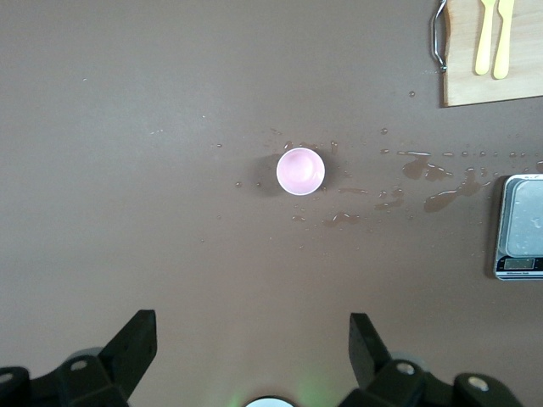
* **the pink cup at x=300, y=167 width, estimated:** 8.1 cm
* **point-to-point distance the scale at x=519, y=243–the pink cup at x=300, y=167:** 42.3 cm
